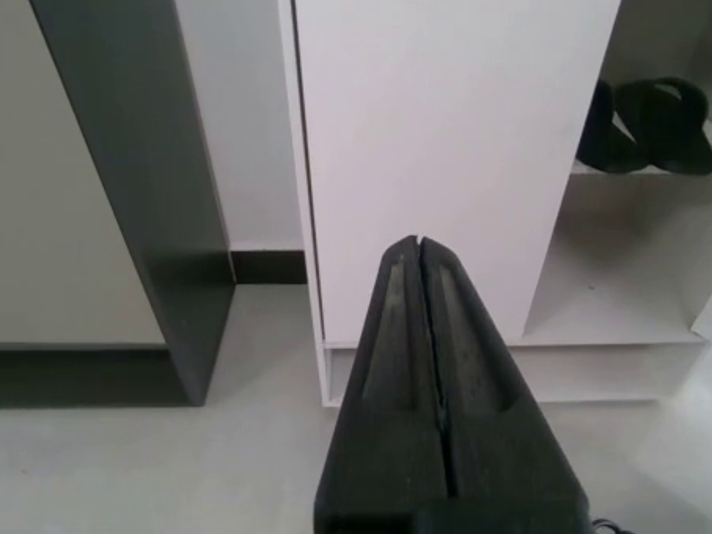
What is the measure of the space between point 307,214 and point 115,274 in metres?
0.232

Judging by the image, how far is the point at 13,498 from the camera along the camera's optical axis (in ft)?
2.155

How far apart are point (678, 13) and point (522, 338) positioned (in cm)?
46.5

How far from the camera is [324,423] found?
72.7 centimetres

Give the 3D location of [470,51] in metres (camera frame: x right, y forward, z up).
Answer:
(0.093, 0.410, 0.174)

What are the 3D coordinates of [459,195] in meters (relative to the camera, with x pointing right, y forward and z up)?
(0.102, 0.500, 0.070)

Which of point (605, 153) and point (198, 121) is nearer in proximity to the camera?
point (605, 153)

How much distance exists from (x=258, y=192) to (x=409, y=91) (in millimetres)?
451

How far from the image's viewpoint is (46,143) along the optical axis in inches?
18.58

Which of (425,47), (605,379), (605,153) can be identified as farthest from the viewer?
(605,379)

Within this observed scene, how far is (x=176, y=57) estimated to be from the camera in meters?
0.666

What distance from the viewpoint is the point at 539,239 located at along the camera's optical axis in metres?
0.534

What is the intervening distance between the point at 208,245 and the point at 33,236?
277mm

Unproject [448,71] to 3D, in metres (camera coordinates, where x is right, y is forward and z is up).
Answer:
(0.077, 0.422, 0.162)

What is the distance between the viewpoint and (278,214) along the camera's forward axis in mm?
861

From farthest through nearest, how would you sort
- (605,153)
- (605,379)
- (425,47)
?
(605,379)
(605,153)
(425,47)

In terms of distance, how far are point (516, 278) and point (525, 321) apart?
0.122 metres

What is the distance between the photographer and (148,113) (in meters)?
0.586

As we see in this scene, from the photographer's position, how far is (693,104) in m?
0.588

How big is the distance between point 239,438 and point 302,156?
432mm

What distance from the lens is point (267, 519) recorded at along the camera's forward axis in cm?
63.0

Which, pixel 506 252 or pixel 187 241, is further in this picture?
pixel 187 241

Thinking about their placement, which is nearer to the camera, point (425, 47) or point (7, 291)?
point (425, 47)
